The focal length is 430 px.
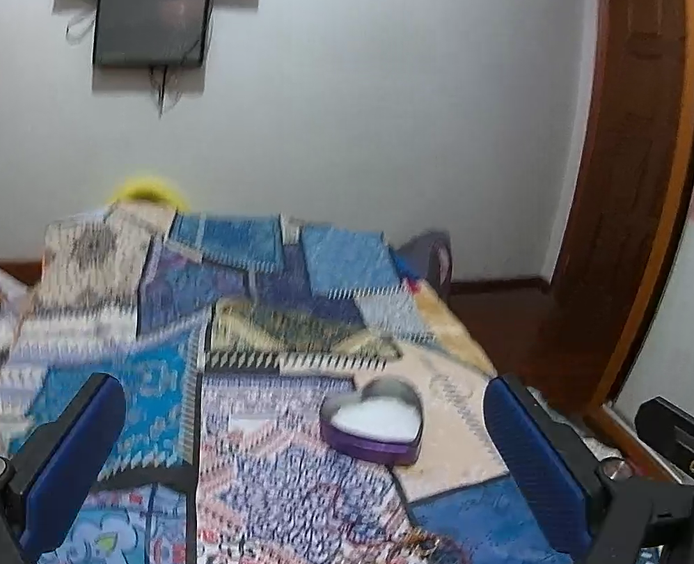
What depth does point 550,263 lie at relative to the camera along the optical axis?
2260mm

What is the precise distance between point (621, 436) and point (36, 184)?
2237 mm

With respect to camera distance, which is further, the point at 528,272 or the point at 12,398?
the point at 528,272

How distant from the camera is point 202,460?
1.056ft

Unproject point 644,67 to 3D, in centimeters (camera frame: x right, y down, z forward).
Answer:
(145.0, -96.4, 147.2)

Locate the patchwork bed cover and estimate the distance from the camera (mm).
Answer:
[234, 337], 490 mm

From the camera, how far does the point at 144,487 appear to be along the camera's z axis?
26.6cm

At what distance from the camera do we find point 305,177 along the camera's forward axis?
1618 mm

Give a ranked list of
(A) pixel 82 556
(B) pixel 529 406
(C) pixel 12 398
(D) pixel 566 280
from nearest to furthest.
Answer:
(B) pixel 529 406
(A) pixel 82 556
(C) pixel 12 398
(D) pixel 566 280

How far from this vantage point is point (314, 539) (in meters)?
0.280

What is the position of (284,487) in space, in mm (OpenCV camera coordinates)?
(-49, 173, 326)

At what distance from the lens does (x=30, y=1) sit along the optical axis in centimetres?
94.8

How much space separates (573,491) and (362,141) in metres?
1.672

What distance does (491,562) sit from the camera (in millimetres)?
254

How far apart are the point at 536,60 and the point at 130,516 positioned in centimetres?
221.2

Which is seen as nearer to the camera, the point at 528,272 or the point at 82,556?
the point at 82,556

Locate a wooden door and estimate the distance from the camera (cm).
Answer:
(636, 198), 166.2 cm

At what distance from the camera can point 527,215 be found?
211.0 centimetres

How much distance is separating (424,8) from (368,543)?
178.0 centimetres

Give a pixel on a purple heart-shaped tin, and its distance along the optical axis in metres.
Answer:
(372,427), 0.384 metres
